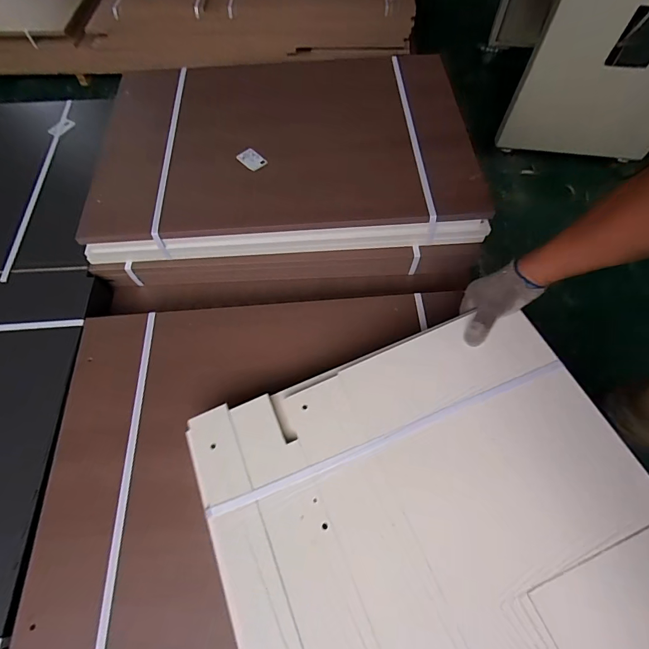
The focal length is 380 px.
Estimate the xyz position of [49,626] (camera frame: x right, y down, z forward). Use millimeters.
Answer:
(-371, 408, 517)

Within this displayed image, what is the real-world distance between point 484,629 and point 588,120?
1730 mm

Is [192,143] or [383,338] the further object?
[192,143]

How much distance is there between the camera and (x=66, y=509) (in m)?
0.577

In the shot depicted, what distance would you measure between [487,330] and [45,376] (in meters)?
0.716

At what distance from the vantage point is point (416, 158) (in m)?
0.821

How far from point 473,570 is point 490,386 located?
0.230 meters

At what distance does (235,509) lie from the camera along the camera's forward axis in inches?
19.52

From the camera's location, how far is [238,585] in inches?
18.35

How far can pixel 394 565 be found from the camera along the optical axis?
0.457 metres

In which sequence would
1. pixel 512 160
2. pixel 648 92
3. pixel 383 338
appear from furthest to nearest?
1. pixel 512 160
2. pixel 648 92
3. pixel 383 338

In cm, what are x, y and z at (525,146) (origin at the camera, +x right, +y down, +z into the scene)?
(83.0, -73.6, 158.3)

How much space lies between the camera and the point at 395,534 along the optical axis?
0.469 m

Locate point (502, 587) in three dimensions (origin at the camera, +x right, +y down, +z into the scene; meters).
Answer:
(0.204, 0.302, 0.440)

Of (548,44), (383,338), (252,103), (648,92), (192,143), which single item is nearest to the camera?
(383,338)

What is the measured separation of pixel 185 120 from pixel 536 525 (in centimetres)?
97.4

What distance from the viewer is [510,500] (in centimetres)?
47.6

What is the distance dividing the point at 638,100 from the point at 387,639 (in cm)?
178.6

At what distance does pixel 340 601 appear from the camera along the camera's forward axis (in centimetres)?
44.9

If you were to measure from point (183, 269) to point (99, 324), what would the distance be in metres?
0.192

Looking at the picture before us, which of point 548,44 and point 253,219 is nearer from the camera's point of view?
point 253,219

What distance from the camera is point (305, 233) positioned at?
0.748 metres

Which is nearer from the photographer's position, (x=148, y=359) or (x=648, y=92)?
(x=148, y=359)
